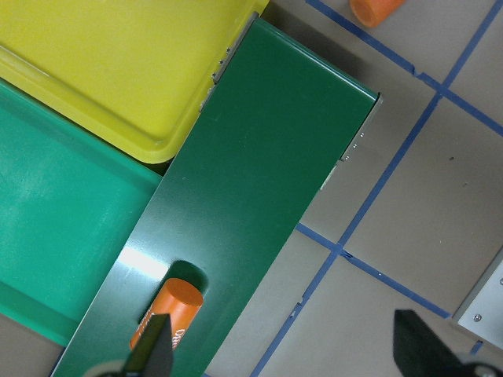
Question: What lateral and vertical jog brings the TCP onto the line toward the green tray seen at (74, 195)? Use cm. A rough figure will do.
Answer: 23cm to the left / 2cm up.

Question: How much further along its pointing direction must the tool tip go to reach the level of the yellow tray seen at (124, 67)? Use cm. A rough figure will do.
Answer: Roughly 29cm.

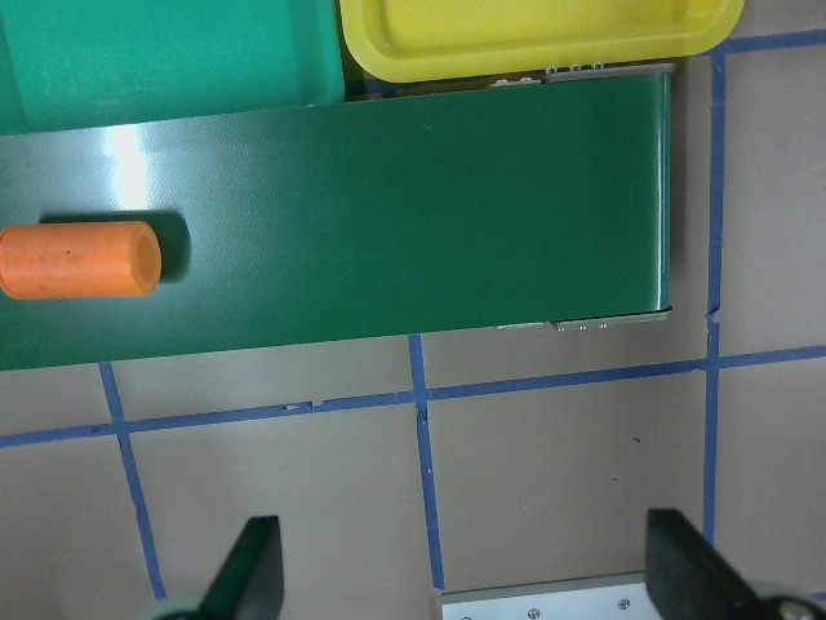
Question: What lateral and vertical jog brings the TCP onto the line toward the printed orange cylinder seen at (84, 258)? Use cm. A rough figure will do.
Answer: 21cm to the left / 7cm up.

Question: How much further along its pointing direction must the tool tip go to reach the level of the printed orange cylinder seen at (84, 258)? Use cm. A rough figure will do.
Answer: Roughly 20cm.

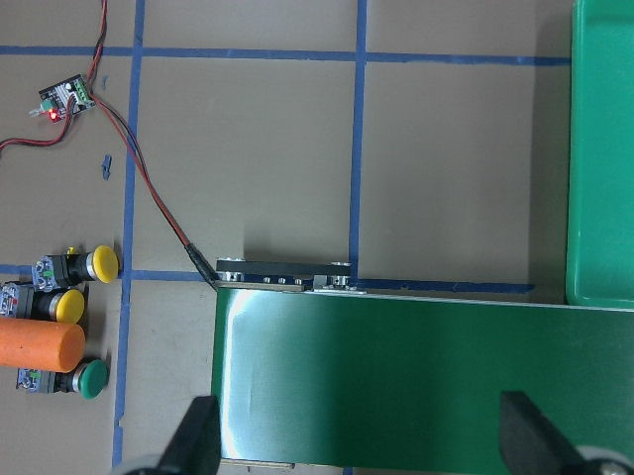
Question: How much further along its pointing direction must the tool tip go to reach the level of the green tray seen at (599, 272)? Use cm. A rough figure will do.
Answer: Roughly 31cm.

